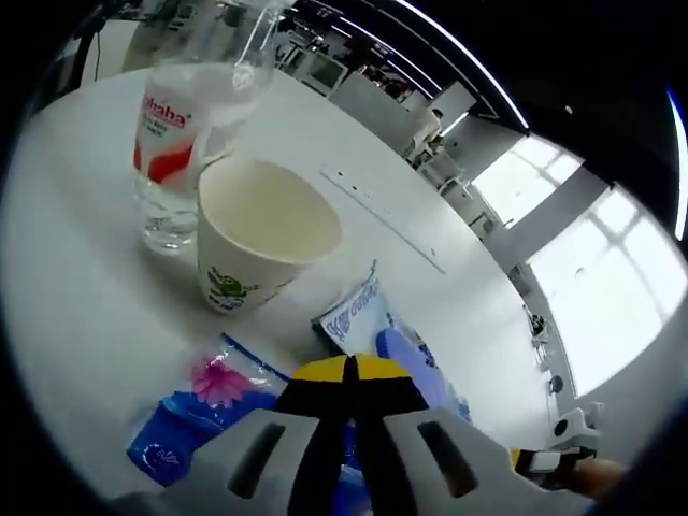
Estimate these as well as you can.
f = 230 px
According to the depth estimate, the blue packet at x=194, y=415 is 7.3 centimetres from the camera.
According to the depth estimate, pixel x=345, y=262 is 24.0 centimetres from the camera.
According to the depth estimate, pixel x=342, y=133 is 53.1 centimetres from the camera.
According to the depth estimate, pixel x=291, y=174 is 11.9 centimetres from the camera.
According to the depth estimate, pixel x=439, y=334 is 27.9 centimetres from the camera.
